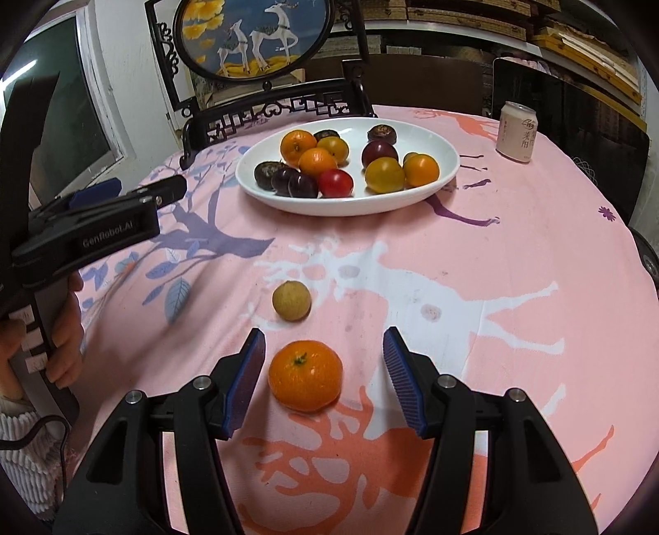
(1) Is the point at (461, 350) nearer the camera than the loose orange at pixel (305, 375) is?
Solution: no
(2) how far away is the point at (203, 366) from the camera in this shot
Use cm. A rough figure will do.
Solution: 14
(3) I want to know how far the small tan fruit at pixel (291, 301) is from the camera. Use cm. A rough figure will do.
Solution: 15
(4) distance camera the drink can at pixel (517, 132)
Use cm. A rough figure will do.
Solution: 25
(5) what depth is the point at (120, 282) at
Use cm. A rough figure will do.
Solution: 21
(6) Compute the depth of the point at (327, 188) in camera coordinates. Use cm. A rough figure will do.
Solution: 22
